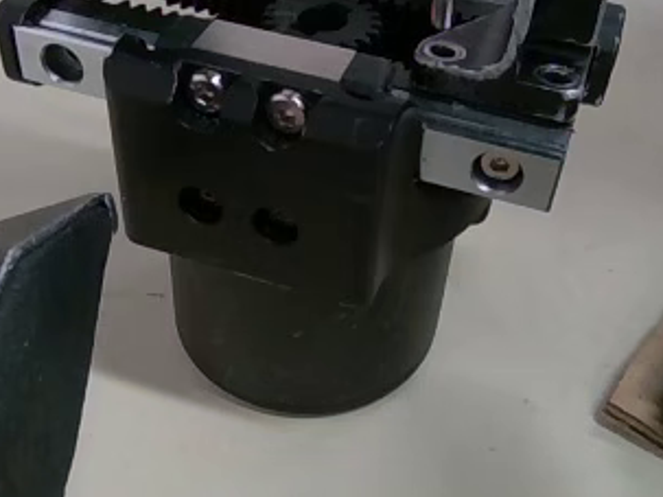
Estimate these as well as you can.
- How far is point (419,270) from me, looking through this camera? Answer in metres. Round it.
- Depth: 0.13 metres.
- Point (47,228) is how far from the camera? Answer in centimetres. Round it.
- About 8 centimetres from the camera.
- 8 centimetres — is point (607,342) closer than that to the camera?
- No
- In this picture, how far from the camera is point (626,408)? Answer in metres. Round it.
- Looks like 0.15 metres.
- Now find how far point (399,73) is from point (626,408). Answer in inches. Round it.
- I get 3 inches.
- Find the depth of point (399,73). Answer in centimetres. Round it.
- It's about 10 centimetres away.
